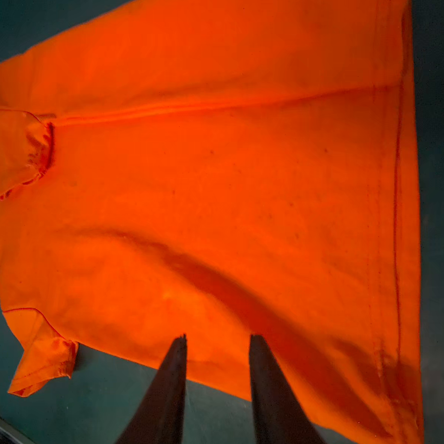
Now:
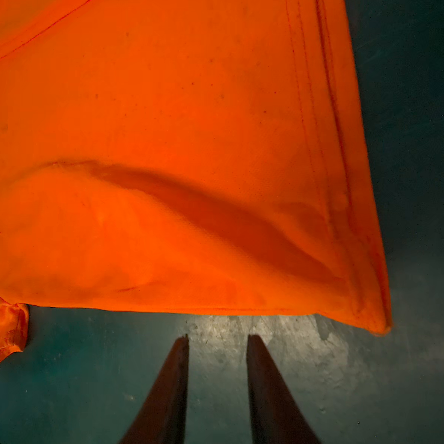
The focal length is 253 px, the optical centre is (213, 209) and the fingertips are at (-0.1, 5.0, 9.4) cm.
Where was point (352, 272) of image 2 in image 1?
[398, 429]
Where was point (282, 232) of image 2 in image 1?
[338, 367]
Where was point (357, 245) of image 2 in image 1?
[403, 404]
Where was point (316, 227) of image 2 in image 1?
[369, 375]
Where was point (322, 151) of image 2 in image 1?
[381, 314]
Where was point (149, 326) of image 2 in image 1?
[203, 395]
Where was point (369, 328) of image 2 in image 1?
out of view
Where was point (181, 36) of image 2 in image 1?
[264, 173]
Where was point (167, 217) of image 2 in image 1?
[232, 318]
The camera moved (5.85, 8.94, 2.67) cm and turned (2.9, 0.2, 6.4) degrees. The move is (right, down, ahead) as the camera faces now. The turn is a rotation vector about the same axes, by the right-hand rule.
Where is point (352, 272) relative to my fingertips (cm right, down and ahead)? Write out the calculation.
Match in image 1: (398, 429)
Lens distortion: small, but non-square pixels can throw off triangulation
Estimated depth ≈ 11.6 cm
Right of the camera ≈ 6.4 cm
Down from the camera ≈ 2.7 cm
Offset = (right, down, depth) - fingertips = (6.4, 2.7, 11.6) - (-0.1, 5.0, 9.4) = (6.5, -2.3, 2.2) cm
Is that point where the fingertips would close? no
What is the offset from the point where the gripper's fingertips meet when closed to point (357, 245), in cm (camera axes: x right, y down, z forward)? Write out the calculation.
Match in image 1: (403, 404)
Lens distortion: small, but non-square pixels can throw off triangulation
Estimated depth ≈ 12.3 cm
Right of the camera = (x - centre x) × depth / focal length = (357 - 213) × 12.3 / 253 = 7.0 cm
Down from the camera = (y - centre y) × depth / focal length = (245 - 209) × 12.3 / 253 = 1.8 cm
Offset = (right, down, depth) - fingertips = (7.0, 1.8, 12.3) - (-0.1, 5.0, 9.4) = (7.1, -3.2, 2.9) cm
Is that point where the fingertips would close? no
